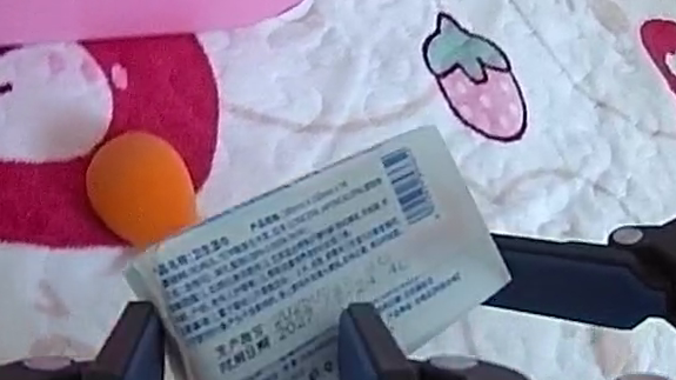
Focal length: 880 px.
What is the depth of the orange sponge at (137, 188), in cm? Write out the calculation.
True size ≈ 4.2 cm
Opposite edges: (92, 211), (186, 164)
Apparent size = √((186 − 92)² + (211 − 164)²) = 105 px
Depth = focal length × true size / apparent size = 880 × 4.2 / 105 = 35.2 cm
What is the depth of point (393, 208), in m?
0.18
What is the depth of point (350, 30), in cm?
46.2
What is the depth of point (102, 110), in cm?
37.2
